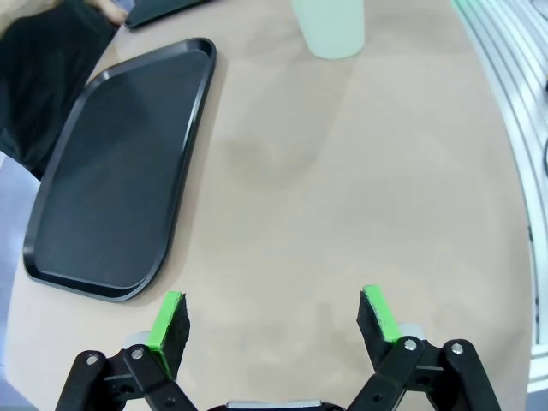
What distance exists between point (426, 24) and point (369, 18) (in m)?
0.072

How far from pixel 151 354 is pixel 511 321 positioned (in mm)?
233

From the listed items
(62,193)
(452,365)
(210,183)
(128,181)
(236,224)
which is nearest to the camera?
(452,365)

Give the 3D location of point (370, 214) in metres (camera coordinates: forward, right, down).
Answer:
(0.232, 0.076, 0.002)

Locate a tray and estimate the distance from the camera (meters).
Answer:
(120,172), 0.327 meters

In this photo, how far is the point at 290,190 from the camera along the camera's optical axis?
26.0 centimetres

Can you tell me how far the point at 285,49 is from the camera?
329mm

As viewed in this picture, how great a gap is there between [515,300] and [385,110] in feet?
0.652

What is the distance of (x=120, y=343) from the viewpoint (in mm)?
250

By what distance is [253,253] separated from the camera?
0.812 feet

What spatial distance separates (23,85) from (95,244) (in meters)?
0.374

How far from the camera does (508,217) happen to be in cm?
19.7

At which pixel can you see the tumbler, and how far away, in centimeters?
(329,26), 26.1 centimeters

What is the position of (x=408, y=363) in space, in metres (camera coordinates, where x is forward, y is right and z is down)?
(0.082, 0.042, 0.047)

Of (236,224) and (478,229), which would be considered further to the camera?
(236,224)

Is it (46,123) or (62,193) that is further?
(46,123)

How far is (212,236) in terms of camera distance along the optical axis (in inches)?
10.40

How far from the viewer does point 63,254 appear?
31.0cm

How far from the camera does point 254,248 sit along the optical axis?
0.816 ft
